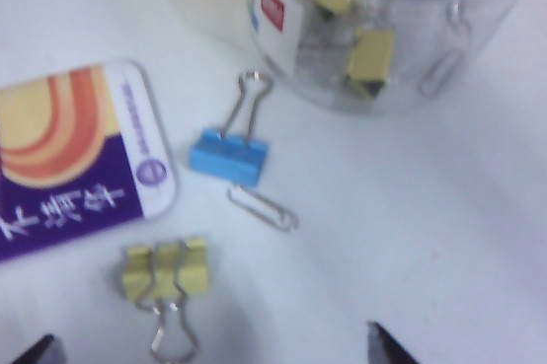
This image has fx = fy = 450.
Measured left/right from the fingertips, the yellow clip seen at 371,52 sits 4.6 centimeters to the right.
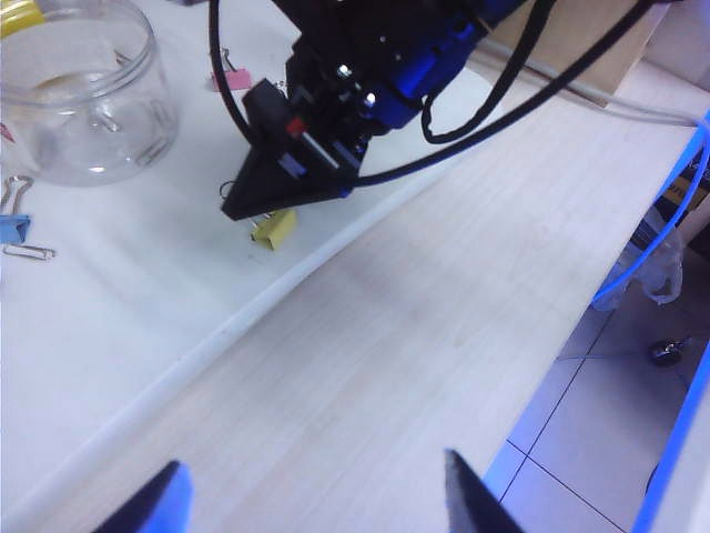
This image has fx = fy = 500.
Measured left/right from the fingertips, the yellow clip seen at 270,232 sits 4.8 centimeters to the left.
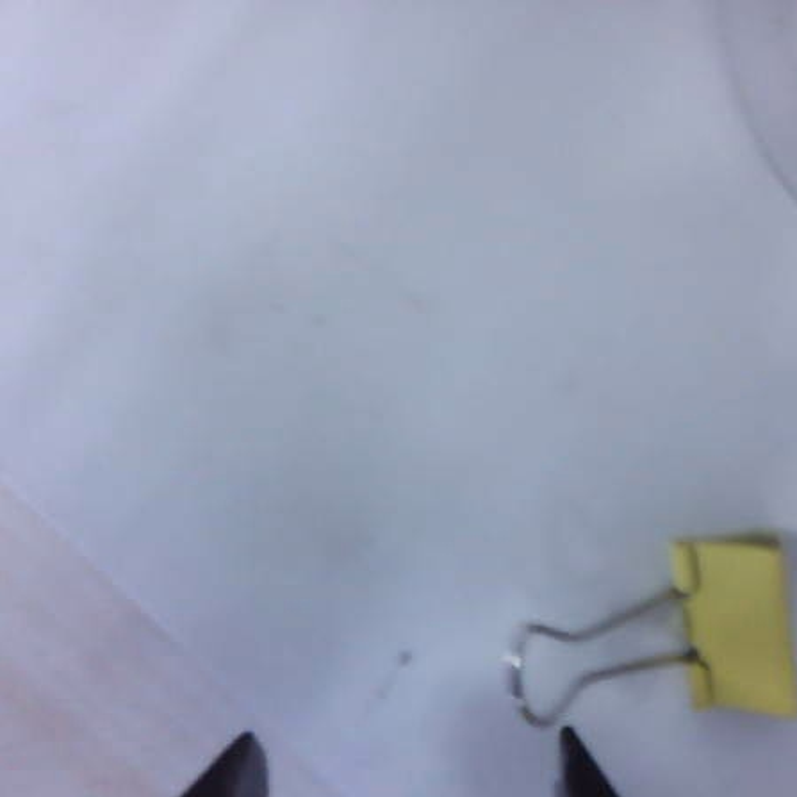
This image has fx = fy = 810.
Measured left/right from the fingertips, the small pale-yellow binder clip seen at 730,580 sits 4.4 centimeters to the right.
